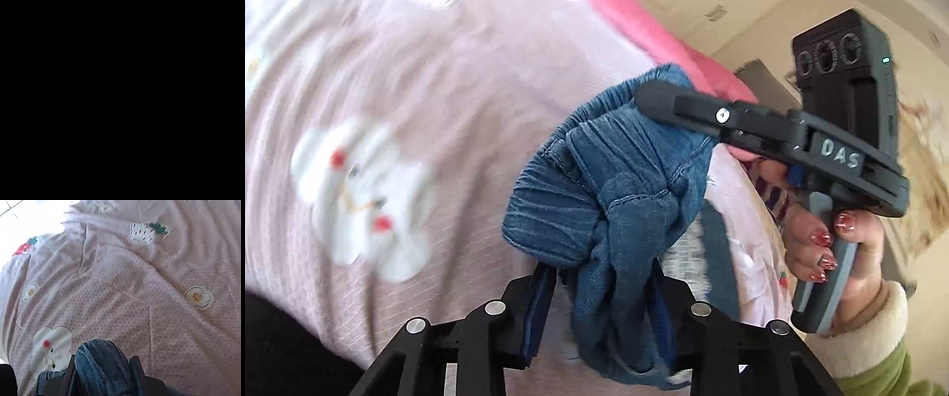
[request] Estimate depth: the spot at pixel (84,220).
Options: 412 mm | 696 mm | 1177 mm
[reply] 412 mm
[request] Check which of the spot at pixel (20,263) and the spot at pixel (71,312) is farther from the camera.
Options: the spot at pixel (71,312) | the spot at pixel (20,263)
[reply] the spot at pixel (20,263)
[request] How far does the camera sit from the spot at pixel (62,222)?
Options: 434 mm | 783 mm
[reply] 434 mm
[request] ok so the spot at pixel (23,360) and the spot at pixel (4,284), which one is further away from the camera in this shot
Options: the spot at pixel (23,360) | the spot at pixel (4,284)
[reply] the spot at pixel (4,284)
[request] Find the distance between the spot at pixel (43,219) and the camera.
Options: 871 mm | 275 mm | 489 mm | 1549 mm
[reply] 489 mm
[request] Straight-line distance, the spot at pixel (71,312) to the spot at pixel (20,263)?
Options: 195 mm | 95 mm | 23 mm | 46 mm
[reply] 195 mm
